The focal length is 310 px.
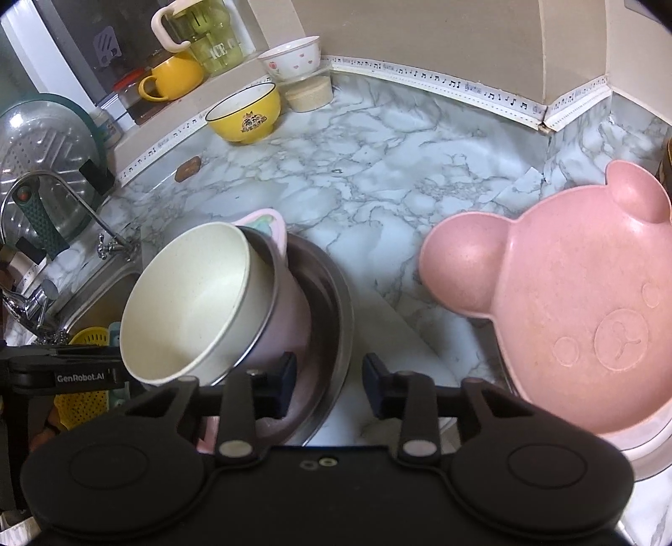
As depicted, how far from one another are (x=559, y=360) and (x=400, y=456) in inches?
6.14

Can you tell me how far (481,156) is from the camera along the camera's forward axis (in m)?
0.298

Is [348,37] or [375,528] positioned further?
[348,37]

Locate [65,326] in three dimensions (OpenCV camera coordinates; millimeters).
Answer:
(-491, 79, 424)

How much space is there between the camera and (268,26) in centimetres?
43.0

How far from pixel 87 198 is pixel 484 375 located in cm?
64.5

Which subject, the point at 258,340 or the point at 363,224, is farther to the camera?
the point at 363,224

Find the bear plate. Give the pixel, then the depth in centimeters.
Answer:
(588, 303), 15.6 centimeters

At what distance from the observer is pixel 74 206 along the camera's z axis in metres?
0.430

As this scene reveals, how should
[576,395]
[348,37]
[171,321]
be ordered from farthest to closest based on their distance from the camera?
[348,37]
[171,321]
[576,395]

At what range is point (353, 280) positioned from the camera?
25.6cm

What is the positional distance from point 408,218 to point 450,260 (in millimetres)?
105

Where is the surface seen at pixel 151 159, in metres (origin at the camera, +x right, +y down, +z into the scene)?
(-0.331, -0.233, 0.482)

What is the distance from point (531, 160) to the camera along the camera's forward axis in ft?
0.844

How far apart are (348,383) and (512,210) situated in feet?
0.689

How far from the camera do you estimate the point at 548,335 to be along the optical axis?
157mm

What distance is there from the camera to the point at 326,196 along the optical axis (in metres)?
0.331

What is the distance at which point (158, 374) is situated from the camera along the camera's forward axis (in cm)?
17.0
